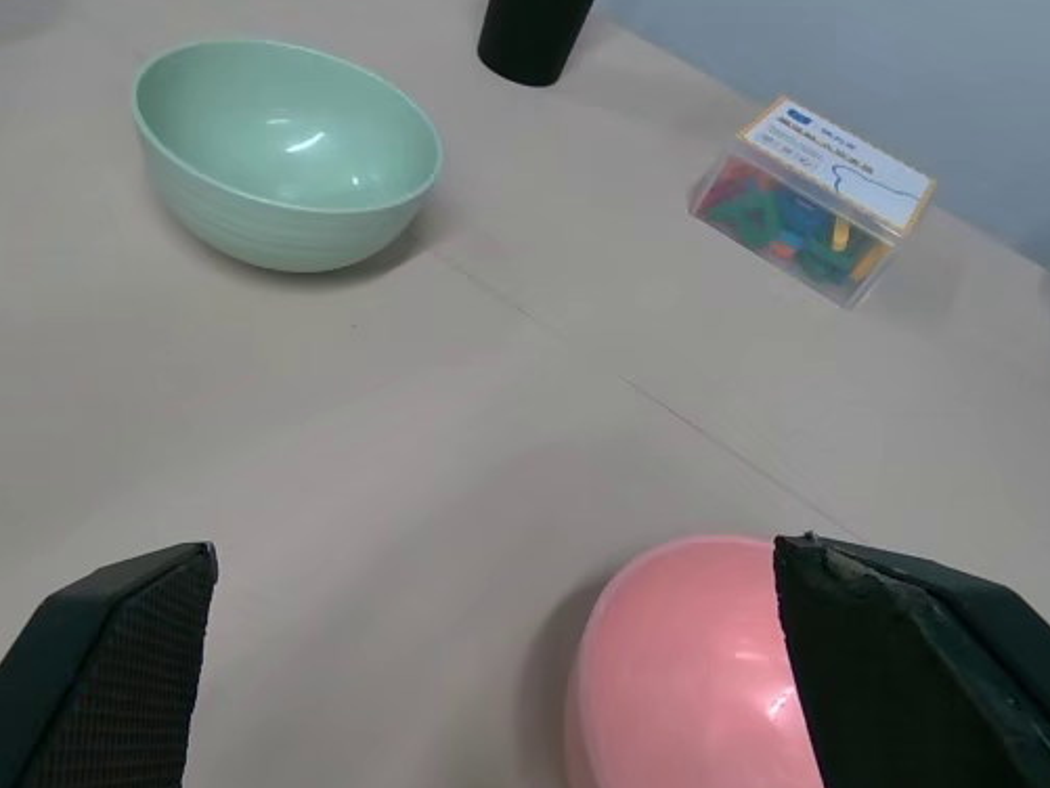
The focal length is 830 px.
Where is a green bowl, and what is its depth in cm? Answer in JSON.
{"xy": [292, 160], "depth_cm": 40.4}
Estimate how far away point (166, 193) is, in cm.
33.3
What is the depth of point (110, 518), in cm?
26.9
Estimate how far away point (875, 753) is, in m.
0.077
